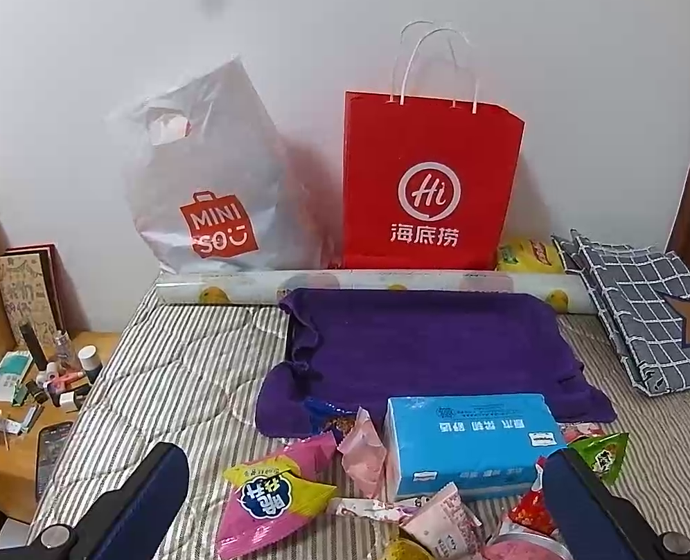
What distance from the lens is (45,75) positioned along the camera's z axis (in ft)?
1.813

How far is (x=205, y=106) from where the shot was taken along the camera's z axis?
1.420ft

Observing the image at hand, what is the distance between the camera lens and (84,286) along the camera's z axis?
762 mm

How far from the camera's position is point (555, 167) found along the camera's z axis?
65.9cm

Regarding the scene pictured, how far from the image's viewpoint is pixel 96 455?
13.81 inches

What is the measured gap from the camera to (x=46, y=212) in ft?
2.232

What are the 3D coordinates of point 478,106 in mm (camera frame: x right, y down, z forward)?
(196, -265, 584)

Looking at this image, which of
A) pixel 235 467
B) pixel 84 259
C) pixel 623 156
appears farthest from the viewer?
pixel 84 259

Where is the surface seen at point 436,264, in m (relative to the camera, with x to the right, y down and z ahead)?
(0.133, -0.023, 0.615)

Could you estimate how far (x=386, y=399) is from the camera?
1.430 feet

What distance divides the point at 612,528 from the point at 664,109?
0.839 metres

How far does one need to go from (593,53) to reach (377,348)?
60.2cm

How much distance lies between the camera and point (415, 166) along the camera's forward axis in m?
0.545

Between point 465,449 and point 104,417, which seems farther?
point 104,417

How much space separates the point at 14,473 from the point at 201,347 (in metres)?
0.408

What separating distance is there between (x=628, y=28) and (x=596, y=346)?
0.555 m

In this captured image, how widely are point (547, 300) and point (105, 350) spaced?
0.810 meters

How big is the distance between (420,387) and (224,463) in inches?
8.79

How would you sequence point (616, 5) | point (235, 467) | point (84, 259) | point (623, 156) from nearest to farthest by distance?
point (235, 467) < point (616, 5) < point (623, 156) < point (84, 259)

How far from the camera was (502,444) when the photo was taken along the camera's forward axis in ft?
1.043

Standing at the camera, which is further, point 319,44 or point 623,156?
point 623,156

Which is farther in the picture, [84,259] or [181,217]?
[84,259]

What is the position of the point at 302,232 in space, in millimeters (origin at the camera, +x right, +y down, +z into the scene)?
(-59, -67, 589)
